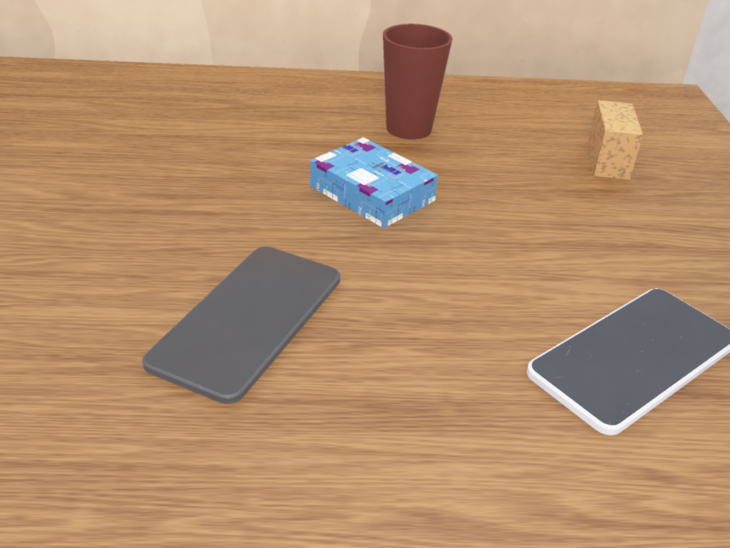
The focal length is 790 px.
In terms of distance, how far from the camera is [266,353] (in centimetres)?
52.3

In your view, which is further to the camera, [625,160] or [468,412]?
[625,160]

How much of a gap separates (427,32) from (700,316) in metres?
0.38

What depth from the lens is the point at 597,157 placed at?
2.445 ft

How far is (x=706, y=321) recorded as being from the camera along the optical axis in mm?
574

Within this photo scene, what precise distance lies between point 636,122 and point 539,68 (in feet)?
0.93

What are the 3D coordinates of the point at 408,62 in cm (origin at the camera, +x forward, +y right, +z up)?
(73.9, 4.1, 19.8)

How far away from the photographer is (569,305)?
1.948ft

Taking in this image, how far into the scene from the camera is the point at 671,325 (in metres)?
0.57

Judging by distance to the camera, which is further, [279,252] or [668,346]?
[279,252]

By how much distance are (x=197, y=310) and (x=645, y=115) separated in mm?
567

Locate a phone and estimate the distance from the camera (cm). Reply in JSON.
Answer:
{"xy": [630, 359], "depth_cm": 53.7}

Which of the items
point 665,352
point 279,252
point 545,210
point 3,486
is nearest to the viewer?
point 3,486

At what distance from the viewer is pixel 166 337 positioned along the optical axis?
1.742 feet

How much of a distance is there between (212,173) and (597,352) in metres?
0.38

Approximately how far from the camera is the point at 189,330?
0.54 m

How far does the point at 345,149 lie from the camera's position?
28.13 inches

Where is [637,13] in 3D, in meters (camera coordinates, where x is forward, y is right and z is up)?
(0.957, 0.330, 0.314)
